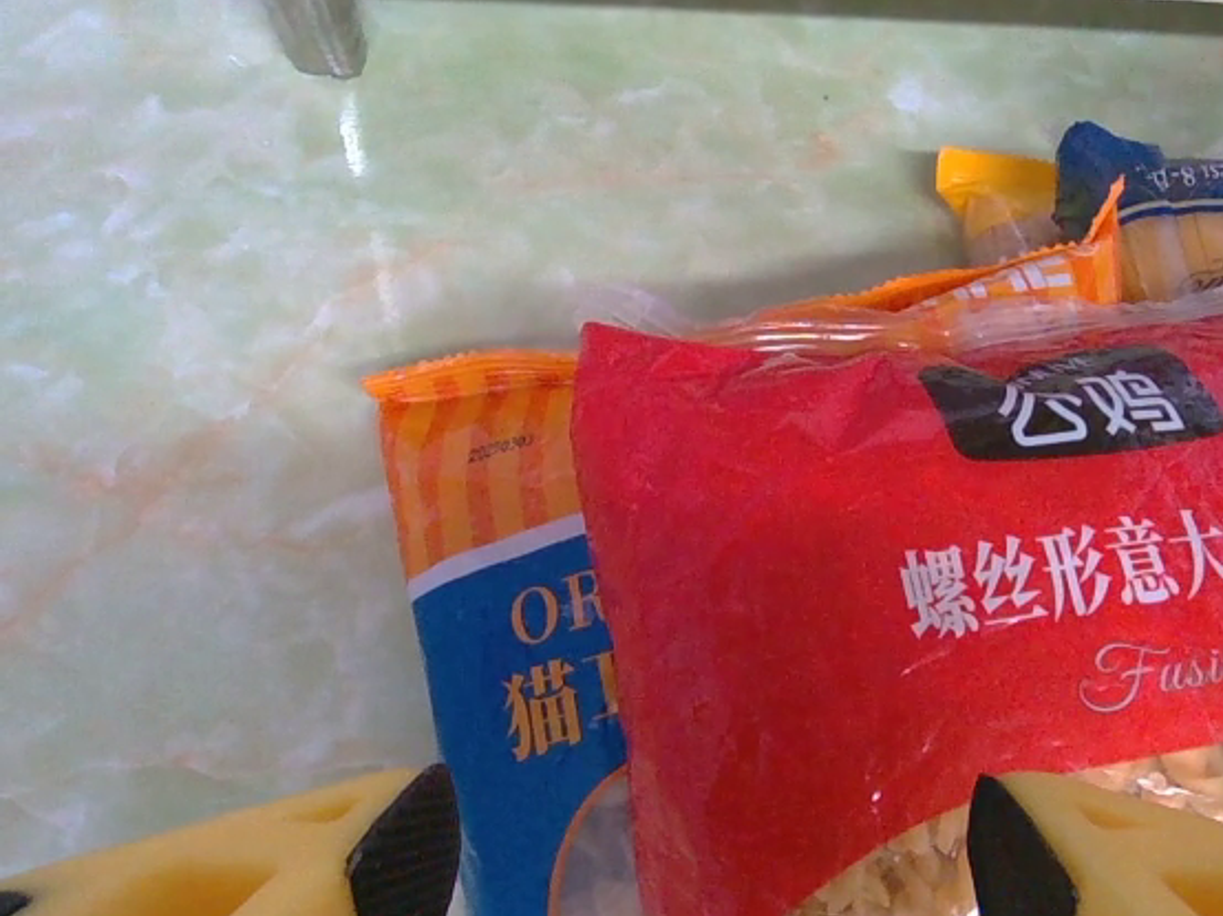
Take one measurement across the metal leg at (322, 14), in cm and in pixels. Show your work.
Actual span ≈ 2.3 cm
Edges: (274, 25), (356, 7)
Span in the image = √((356 − 274)² + (25 − 7)²) = 84 px
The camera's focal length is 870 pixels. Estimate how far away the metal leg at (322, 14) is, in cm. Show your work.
Distance = focal length × actual span / span in the image = 870 × 2.3 / 84 = 23.8 cm
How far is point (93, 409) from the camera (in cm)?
20.9
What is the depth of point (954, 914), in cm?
12.2
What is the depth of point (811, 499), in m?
0.131
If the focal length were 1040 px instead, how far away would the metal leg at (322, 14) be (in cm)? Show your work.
Distance = focal length × actual span / span in the image = 1040 × 2.3 / 84 = 28.5 cm
